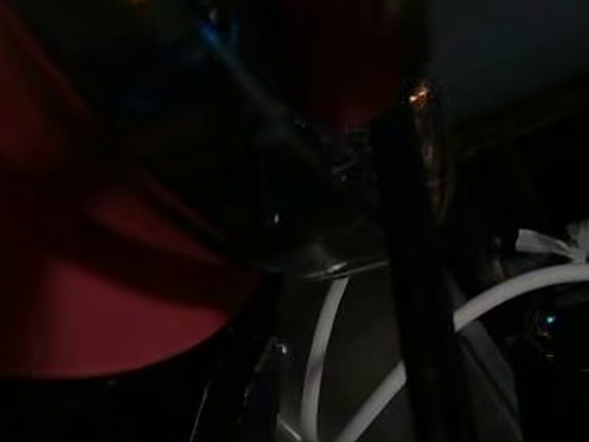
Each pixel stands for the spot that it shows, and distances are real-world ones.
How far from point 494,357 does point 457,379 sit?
0.467 meters

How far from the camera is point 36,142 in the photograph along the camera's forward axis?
114mm

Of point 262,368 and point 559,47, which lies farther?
point 559,47

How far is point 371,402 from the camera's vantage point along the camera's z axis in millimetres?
351

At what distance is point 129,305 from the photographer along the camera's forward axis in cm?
14.0

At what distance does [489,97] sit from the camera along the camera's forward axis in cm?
37.0

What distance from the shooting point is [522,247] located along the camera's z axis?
515 millimetres

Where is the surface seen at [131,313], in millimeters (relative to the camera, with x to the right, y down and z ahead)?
(-34, 20, 140)

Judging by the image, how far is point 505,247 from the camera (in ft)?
1.715

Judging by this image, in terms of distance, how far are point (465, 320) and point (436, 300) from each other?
0.935 feet

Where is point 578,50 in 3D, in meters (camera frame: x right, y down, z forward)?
(0.148, -0.089, 0.338)

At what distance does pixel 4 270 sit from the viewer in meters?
0.123

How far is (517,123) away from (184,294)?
33.6cm

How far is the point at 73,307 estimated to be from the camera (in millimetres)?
131

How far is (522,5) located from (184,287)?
25.6 centimetres

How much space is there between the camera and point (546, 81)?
0.361 metres

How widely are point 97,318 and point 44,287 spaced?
1.2 centimetres

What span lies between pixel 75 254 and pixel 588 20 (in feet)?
0.950

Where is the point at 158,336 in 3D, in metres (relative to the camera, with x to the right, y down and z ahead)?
(-0.029, 0.025, 0.143)
